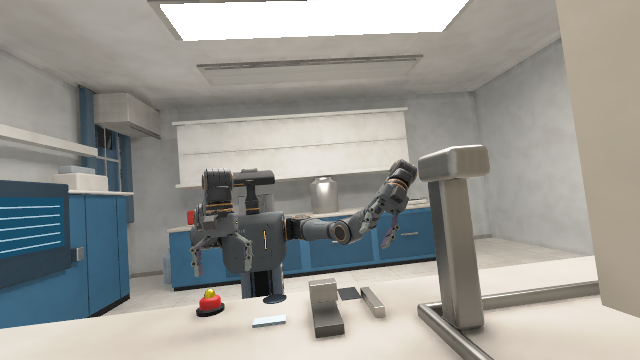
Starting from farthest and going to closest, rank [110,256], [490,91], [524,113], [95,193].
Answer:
[490,91] > [524,113] > [110,256] > [95,193]

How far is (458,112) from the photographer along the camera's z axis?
19.823 ft

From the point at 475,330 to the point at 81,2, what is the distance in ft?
12.627

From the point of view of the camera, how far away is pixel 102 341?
61.7cm

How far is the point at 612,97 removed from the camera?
351mm

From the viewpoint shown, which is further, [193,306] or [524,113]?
[524,113]

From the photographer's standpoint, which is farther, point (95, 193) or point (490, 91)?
point (490, 91)

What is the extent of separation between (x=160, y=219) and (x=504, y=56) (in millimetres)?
6874

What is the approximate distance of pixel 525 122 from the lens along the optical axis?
481.9 cm

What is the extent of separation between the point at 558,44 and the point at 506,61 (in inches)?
28.16

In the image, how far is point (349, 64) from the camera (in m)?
4.174

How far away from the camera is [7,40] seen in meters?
3.029

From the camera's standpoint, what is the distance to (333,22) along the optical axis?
3127mm

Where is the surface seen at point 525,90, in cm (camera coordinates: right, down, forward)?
(359.9, -156.7, 476.4)

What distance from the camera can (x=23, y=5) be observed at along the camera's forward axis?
8.413ft

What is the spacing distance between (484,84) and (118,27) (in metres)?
6.321

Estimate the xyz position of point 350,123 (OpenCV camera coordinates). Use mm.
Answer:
(559, -1035, 4985)

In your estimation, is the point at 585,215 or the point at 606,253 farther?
the point at 585,215

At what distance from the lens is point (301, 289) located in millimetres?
3649

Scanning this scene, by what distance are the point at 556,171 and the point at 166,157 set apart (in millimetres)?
6924

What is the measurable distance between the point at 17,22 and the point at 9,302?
272.4cm

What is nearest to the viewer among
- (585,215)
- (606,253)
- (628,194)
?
(628,194)

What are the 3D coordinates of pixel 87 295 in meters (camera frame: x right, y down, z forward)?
(-2.705, 1.344, 3.165)
